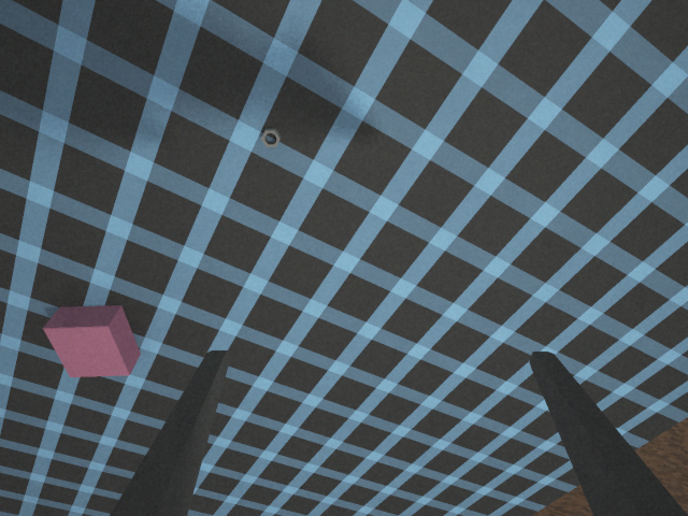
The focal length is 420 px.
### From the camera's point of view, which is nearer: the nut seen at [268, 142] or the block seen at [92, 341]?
The nut.

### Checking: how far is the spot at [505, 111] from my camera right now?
24.6 centimeters.

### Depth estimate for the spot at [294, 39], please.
22.3 centimeters.

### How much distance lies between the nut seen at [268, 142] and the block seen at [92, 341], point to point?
19.5 centimeters.

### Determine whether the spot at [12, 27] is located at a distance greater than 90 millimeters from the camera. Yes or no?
Yes.

